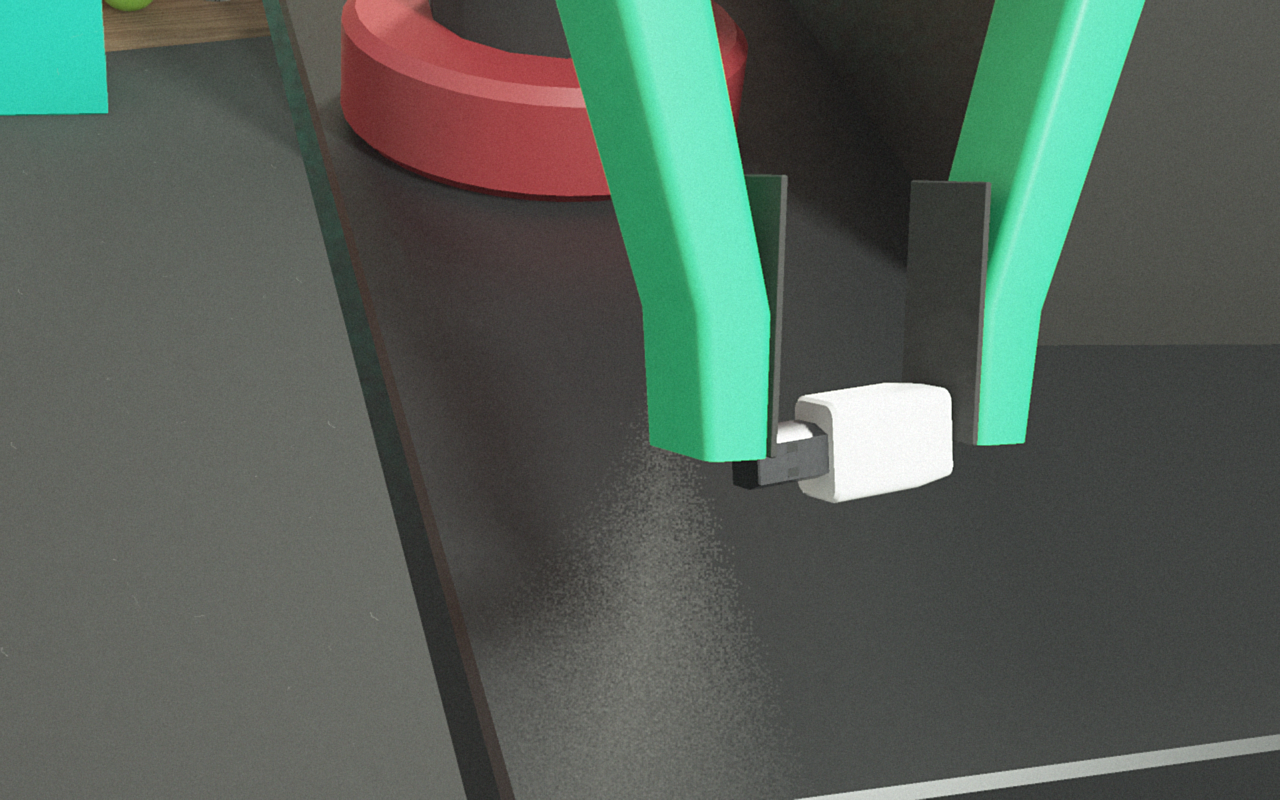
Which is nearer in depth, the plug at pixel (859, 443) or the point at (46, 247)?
plug at pixel (859, 443)
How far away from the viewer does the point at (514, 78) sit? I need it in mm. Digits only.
481
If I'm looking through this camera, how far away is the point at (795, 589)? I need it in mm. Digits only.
356
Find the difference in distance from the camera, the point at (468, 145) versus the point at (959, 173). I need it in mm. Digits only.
223
